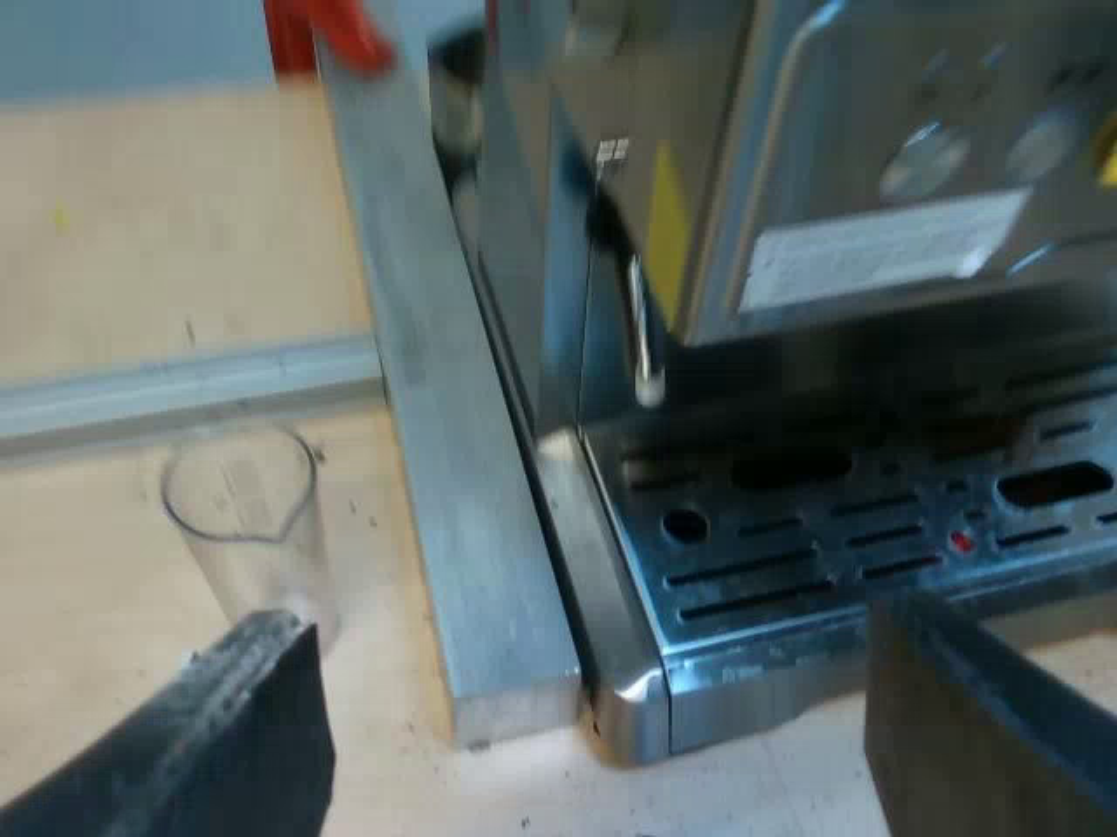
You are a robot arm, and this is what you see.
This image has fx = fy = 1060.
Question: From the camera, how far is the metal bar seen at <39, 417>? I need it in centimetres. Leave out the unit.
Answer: 50.6

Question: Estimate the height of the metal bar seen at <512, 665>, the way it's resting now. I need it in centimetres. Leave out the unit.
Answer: 5.2

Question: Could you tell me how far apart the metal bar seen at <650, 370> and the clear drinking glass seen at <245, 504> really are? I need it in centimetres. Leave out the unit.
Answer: 17.4

